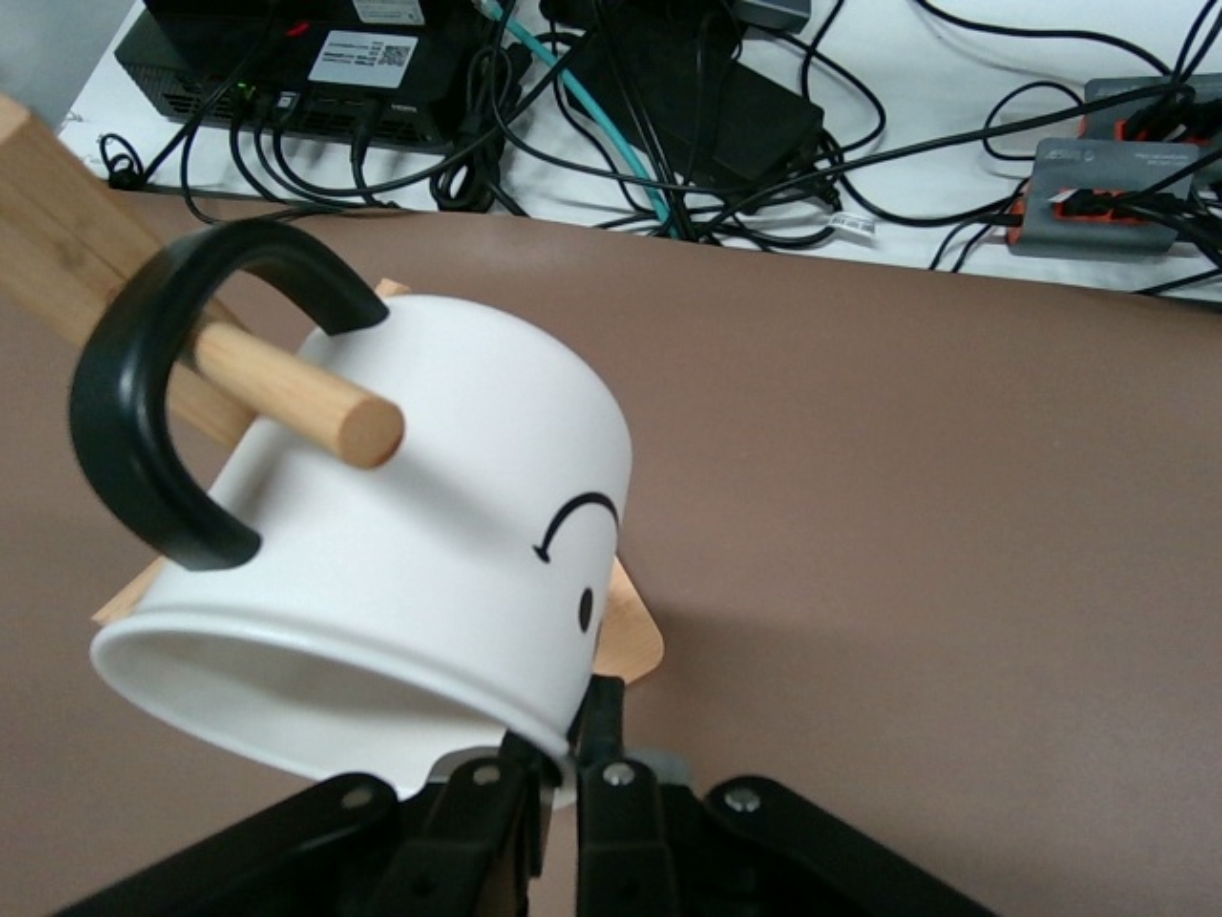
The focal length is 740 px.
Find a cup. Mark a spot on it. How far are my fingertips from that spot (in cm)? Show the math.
Where the fingertips would meet: at (570, 746), depth ≈ 16.4 cm
Cup: at (346, 619), depth ≈ 11.5 cm
Forward = object depth - fingertip depth = 11.5 - 16.4 = -4.9 cm
Right of the fingertips ≈ -3.2 cm
Down from the fingertips ≈ -3.8 cm
Distance = √(forward² + right² + down²) = √((-4.9)² + (-3.2)² + (-3.8)²) = 7.0 cm
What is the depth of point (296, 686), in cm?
17.9
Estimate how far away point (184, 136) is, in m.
0.560
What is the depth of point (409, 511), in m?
0.128
